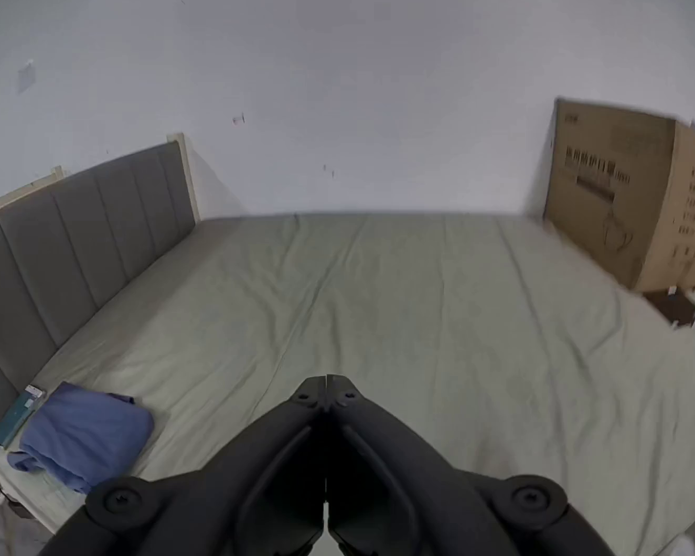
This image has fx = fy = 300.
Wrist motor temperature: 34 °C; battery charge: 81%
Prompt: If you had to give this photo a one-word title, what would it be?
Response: Bed

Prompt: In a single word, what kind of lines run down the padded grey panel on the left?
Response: Vertical

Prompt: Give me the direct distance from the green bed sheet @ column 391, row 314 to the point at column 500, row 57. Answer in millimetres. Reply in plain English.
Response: About 1013 millimeters, straight-line.

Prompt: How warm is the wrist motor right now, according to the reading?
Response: The wrist motor is at 34 °C.

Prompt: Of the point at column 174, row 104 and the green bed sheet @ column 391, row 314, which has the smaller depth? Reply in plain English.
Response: It's the green bed sheet @ column 391, row 314.

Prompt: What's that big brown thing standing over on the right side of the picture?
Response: A cardboard box

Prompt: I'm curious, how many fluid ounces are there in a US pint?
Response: 16 fluid ounces

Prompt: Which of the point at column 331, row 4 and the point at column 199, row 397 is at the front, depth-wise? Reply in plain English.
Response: The point at column 199, row 397 is nearer the lens.

